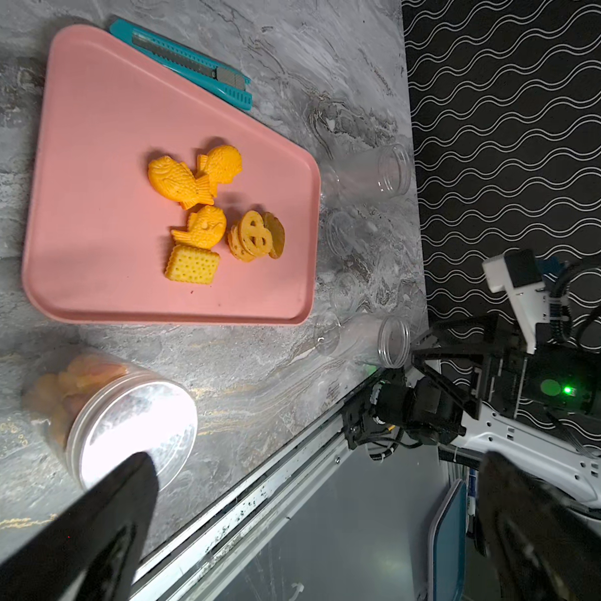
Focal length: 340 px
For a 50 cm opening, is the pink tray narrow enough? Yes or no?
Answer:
yes
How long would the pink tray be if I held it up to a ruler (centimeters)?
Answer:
31.0 cm
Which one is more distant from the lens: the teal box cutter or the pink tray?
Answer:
the teal box cutter
